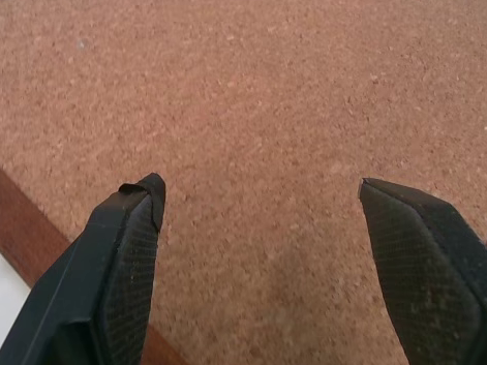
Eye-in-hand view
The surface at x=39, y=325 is 3 inches above the table.
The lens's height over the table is 5 inches.
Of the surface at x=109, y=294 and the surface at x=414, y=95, the surface at x=414, y=95 is lower.
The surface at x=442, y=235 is 3 inches above the table.
